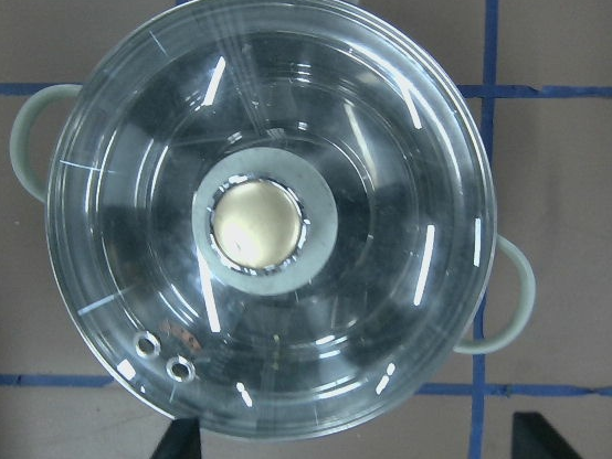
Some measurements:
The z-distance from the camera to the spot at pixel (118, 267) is 307 millimeters.
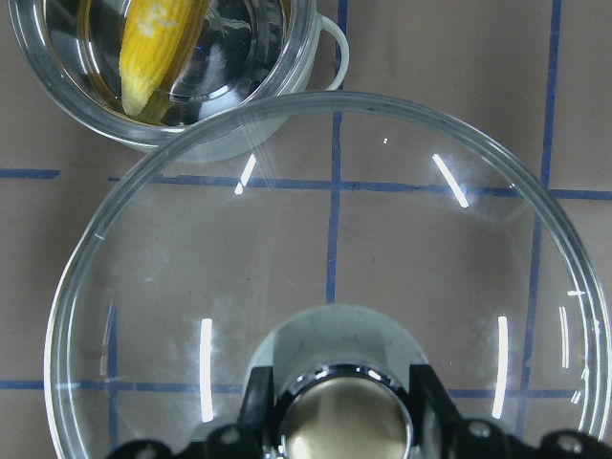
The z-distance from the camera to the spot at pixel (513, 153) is 499 millimeters.
